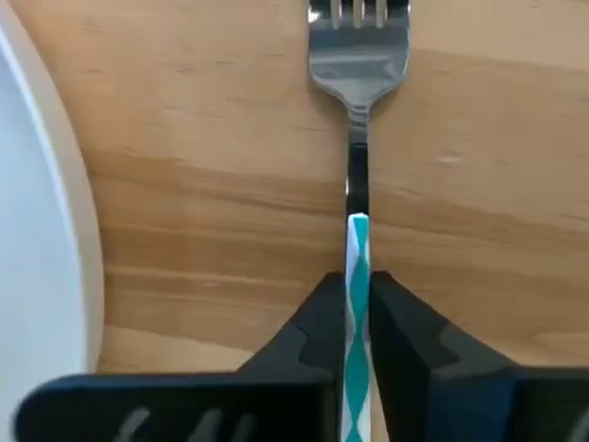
Between the metal fork at [358, 49] and point [79, 419], the one lying at greater depth is the metal fork at [358, 49].
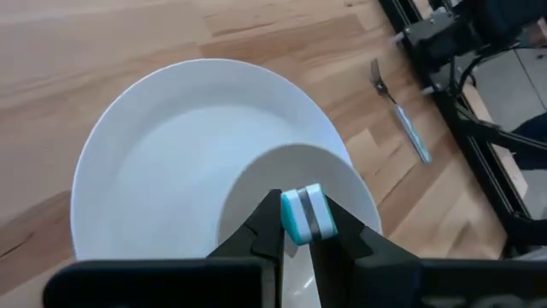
Between point [155, 236] and the spoon at [303, 214], the one lying at greater depth is point [155, 236].
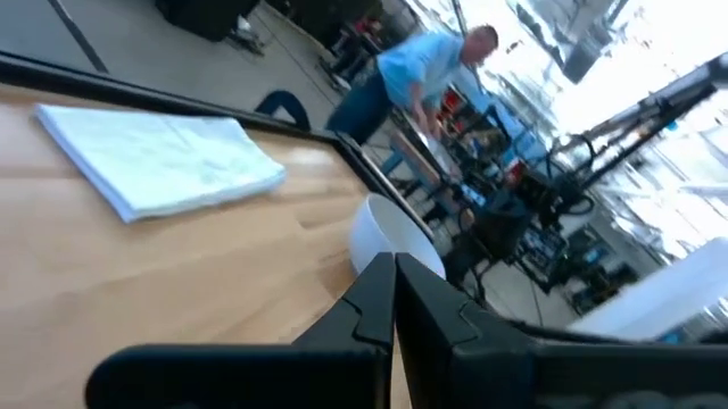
Between point [314, 334] and point [321, 268], the one lying at greater depth is point [321, 268].
